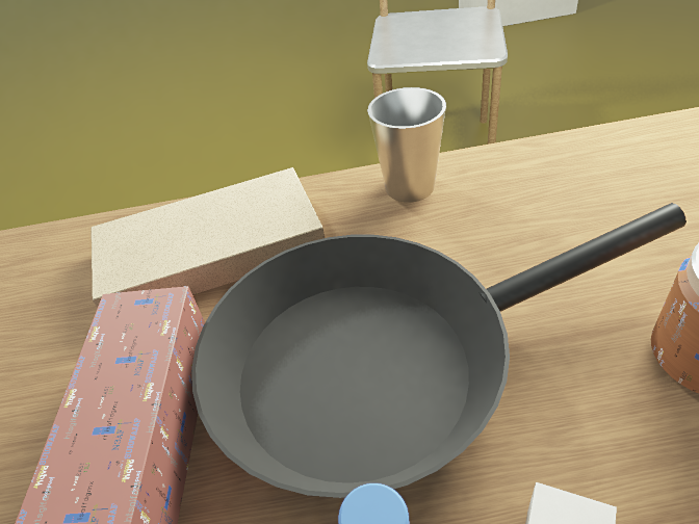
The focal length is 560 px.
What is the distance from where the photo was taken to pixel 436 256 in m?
0.488

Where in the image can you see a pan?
[369,356]

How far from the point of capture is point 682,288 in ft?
1.280

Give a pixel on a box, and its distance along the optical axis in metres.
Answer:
[203, 237], 0.554 metres

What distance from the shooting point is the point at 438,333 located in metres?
0.478

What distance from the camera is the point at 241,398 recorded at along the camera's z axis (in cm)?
45.3

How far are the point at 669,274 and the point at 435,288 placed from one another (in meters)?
0.207

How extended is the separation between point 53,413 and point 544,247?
460 mm

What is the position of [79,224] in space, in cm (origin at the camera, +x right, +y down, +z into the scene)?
(-31.1, -4.4, 64.7)

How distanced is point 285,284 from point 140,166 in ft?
6.838

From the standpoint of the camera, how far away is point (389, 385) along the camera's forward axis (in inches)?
17.61

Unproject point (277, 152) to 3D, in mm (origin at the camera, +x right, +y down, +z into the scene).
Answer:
(-301, -456, 2343)

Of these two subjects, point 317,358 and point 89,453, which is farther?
point 317,358

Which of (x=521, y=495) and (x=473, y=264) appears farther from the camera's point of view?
(x=473, y=264)

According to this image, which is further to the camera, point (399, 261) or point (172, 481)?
point (399, 261)

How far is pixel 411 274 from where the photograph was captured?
506 mm

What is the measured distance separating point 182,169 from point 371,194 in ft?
6.139

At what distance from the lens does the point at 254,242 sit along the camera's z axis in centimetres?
54.0

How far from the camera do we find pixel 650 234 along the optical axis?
449 millimetres

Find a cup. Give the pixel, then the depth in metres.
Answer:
(410, 143), 0.547 metres
